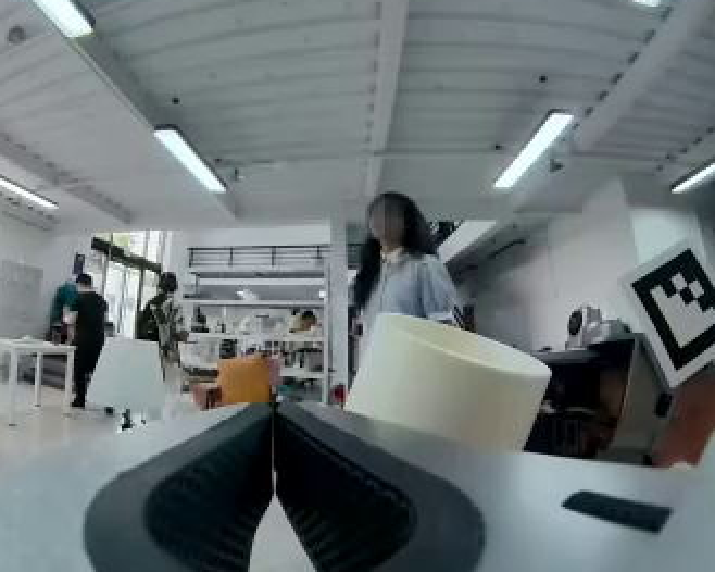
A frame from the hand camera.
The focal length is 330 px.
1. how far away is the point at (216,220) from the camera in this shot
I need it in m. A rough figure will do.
4.5 m
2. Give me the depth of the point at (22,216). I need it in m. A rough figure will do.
3.5 m
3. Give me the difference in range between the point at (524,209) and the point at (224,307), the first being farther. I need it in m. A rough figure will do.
0.7 m
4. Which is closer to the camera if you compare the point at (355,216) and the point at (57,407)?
The point at (57,407)
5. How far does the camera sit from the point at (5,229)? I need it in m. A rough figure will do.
3.2 m
